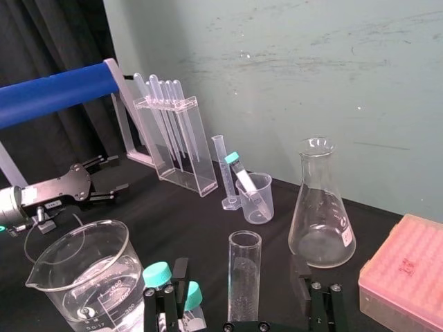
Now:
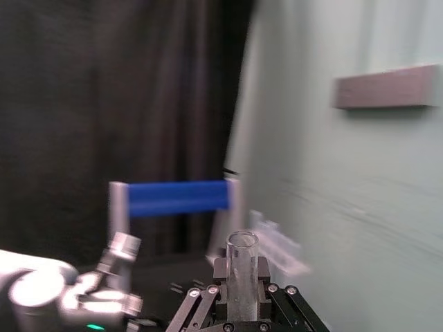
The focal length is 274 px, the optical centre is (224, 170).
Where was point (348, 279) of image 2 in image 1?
[324, 123]
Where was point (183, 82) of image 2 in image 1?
out of view
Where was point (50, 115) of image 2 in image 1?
out of view
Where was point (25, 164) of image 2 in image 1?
out of view
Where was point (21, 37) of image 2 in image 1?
out of view
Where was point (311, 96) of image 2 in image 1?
out of view
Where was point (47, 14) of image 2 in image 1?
out of view
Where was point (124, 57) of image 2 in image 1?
out of view
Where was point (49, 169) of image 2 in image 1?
out of view
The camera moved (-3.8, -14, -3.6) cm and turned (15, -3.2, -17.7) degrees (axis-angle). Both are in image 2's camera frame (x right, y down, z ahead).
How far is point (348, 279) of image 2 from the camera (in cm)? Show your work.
Match in image 1: (324, 123)
Lens distortion: small
With the camera's turn undone = (324, 123) rotated by (-15, 3.2, 17.7) degrees = (341, 230)
Shift in y = 230 - 279 = -49 px
Pixels from centre = 230 - 170 = 60 px
Depth = (focal length * move down - pixels from centre * move ahead) / shift = (274 * (-14) - 60 * (-3.6)) / (-49) = (-3836 - (-216)) / (-49) = -3620 / (-49) = 73.9 cm
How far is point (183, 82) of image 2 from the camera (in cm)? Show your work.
Match in image 1: out of view, so can't triangulate
Depth: about 108.4 cm
